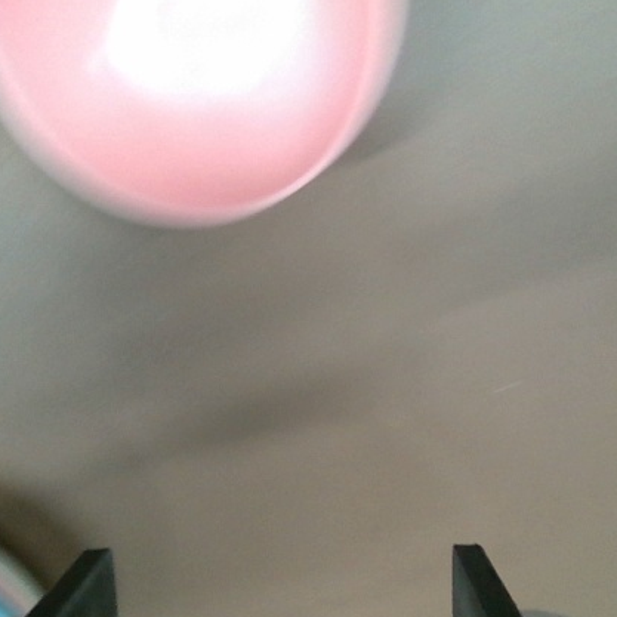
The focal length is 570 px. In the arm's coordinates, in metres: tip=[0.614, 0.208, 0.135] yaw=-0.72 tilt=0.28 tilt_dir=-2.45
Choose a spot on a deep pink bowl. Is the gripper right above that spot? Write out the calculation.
Deep pink bowl: pixel (172, 90)
Spot straight below the gripper: (311, 360)
Error right in the picture ≈ -0.053 m
Error up in the picture ≈ 0.125 m
Picture right, in the arm's axes = (cos(yaw), sin(yaw)) = (cos(-0.72), sin(-0.72)) = (0.752, -0.659)
Picture up, in the arm's axes = (-sin(yaw), cos(yaw)) = (0.659, 0.752)
Move = error right · picture right + error up · picture up = -0.053 · (0.752, -0.659) + 0.125 · (0.659, 0.752) = (0.043, 0.129) m
Target = tip + move = (0.614, 0.208) + (0.043, 0.129) = (0.657, 0.337) m
Distance to move = √(0.043² + 0.129²) = 0.136 m
Lined up (within 0.02 m)? 0.136 ≥ 0.02, so no
